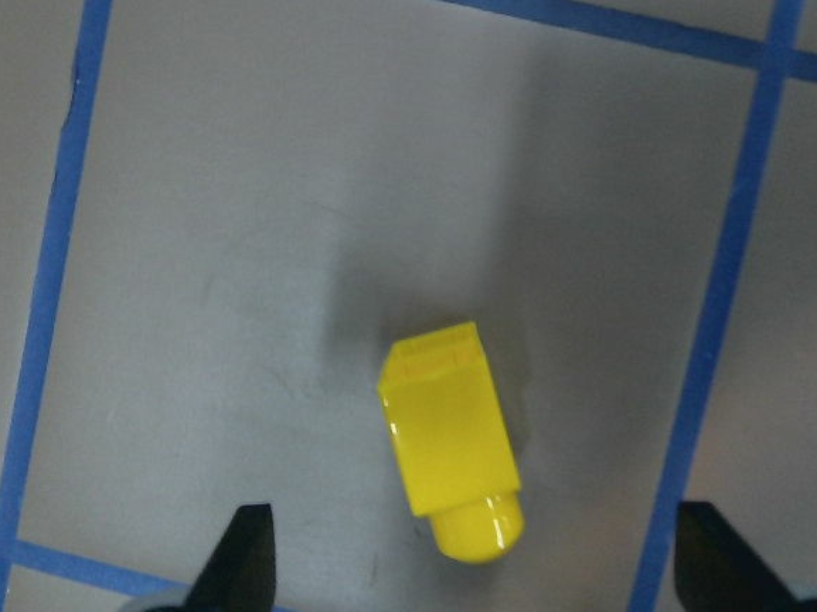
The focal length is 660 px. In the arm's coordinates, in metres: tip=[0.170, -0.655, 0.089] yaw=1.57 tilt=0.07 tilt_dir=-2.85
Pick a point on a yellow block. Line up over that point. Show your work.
Yellow block: at (438, 391)
Going straight down, the gripper lands at: (474, 478)
Offset right in the image ≈ -0.009 m
Offset up in the image ≈ 0.024 m
Image right, in the arm's axes = (cos(yaw), sin(yaw)) = (cos(1.57), sin(1.57)) = (0.001, 1.000)
Image up, in the arm's axes = (-sin(yaw), cos(yaw)) = (-1.000, 0.001)
Move = offset right * image right + offset up * image up = -0.009 * (0.001, 1.000) + 0.024 * (-1.000, 0.001) = (-0.024, -0.009) m
New position = tip + move = (0.170, -0.655) + (-0.024, -0.009) = (0.146, -0.664) m
Length of the move = sqrt((-0.024)^2 + (-0.009)^2) = 0.026 m
Lined up before the move (within 0.02 m)? 0.026 >= 0.02, so no
